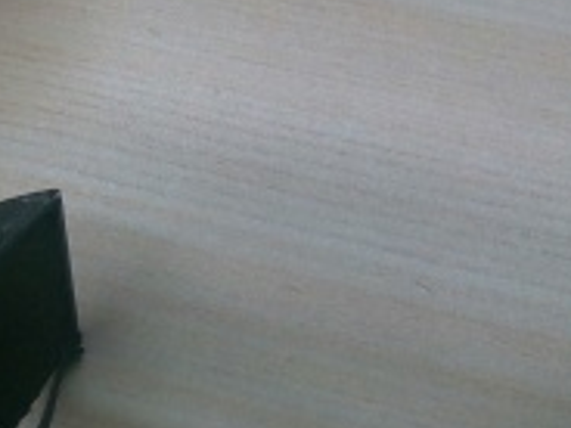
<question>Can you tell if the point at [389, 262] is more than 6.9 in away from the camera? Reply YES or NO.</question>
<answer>NO.</answer>
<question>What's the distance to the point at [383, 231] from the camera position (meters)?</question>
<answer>Around 0.112 m.</answer>
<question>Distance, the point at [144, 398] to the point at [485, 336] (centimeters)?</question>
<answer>Around 5.3 cm.</answer>
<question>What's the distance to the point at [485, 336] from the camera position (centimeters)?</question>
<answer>Around 10.4 cm.</answer>
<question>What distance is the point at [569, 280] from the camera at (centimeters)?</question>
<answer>Around 10.7 cm.</answer>
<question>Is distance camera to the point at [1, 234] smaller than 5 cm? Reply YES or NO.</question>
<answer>NO.</answer>
